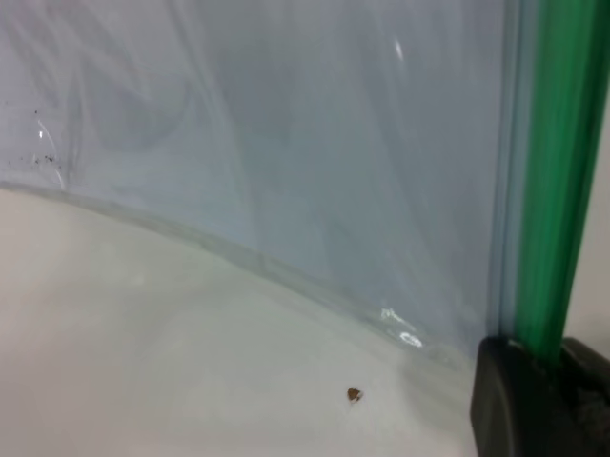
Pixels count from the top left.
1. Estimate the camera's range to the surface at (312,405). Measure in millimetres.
approx. 176 millimetres
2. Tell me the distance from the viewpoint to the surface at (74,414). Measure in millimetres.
approx. 185 millimetres
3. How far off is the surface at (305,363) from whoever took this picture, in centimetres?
approx. 17 centimetres
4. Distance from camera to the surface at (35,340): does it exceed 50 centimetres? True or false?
false
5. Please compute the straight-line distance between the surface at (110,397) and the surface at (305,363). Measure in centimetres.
approx. 7 centimetres
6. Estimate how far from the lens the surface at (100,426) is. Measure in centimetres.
approx. 19 centimetres
